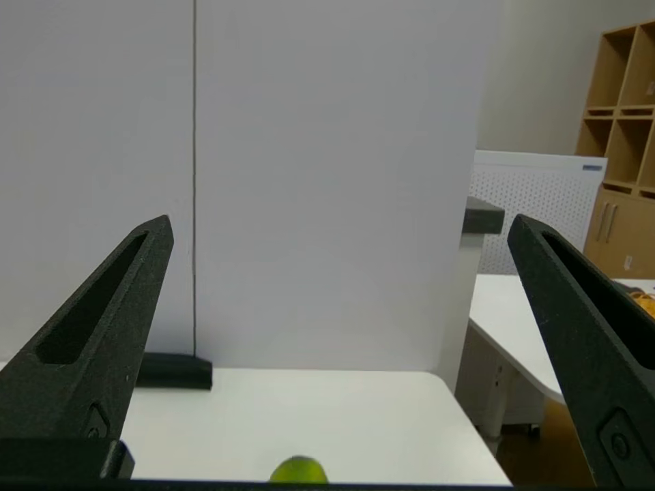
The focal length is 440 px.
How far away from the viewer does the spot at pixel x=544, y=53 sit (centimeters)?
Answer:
285.1
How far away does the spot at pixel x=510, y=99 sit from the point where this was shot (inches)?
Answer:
114.9
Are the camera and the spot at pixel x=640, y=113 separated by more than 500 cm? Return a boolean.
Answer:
false
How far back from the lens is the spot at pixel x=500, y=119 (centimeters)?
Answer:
295.1
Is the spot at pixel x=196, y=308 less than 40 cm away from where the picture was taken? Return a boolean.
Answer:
false
